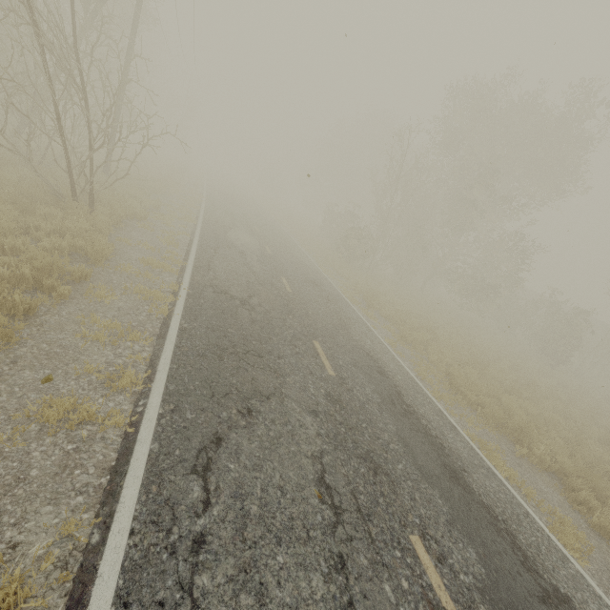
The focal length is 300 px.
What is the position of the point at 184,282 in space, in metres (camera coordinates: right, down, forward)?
(-3.38, -0.63, 8.54)

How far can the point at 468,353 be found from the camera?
15.2 metres

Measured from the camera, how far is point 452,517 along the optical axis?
4.84m

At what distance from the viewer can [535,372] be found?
727 inches

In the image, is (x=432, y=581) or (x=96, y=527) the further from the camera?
(x=432, y=581)

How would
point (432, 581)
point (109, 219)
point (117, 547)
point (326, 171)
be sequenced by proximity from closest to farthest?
point (117, 547) → point (432, 581) → point (109, 219) → point (326, 171)

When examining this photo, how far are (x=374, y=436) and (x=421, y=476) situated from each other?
1.01 meters

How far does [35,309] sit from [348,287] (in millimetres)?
14973

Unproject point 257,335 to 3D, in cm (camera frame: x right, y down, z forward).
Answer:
(-115, 75, 741)

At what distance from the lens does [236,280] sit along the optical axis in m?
10.2

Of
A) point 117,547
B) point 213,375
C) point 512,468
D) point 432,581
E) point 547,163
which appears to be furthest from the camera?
point 547,163

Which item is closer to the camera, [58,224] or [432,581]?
[432,581]

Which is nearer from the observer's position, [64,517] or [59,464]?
[64,517]

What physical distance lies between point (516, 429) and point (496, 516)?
487 cm

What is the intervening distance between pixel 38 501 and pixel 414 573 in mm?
4231

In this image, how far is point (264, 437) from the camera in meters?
4.65

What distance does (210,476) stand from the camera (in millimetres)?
3773

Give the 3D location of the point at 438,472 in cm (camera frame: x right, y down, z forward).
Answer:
(251, 314, 573)

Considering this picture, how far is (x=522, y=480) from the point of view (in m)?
7.05

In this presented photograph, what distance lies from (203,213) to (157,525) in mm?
17410

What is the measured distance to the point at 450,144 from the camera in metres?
22.4

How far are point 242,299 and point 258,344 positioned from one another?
235 cm
